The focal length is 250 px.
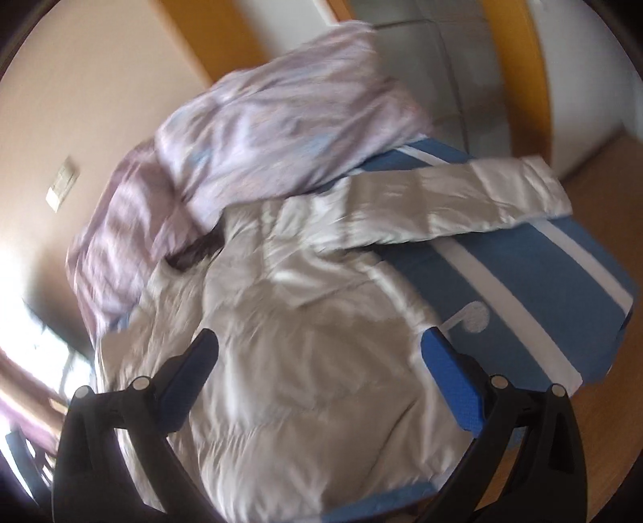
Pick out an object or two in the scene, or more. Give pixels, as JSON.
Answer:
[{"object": "blue sheet", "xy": [543, 274]}]

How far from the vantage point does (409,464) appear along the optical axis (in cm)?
11.3

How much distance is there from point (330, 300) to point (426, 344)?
13.9 cm

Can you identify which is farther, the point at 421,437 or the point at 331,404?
the point at 331,404

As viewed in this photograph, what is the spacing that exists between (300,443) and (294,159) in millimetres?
449

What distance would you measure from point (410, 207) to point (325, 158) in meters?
0.245

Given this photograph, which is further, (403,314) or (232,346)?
(232,346)

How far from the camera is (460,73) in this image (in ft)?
2.443

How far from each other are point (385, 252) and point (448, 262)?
3.27 inches

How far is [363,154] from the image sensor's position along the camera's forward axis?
0.472 meters

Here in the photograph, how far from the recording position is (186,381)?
0.075 meters

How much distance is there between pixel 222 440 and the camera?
0.576 ft

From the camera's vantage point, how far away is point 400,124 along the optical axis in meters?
0.445

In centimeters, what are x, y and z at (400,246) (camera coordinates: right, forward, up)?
(10.1, 29.9, 2.1)

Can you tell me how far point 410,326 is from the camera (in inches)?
7.66

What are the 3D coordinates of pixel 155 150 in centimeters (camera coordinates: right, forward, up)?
(-39.5, 44.8, 27.0)

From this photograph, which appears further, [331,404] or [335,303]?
[335,303]

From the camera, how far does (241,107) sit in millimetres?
398
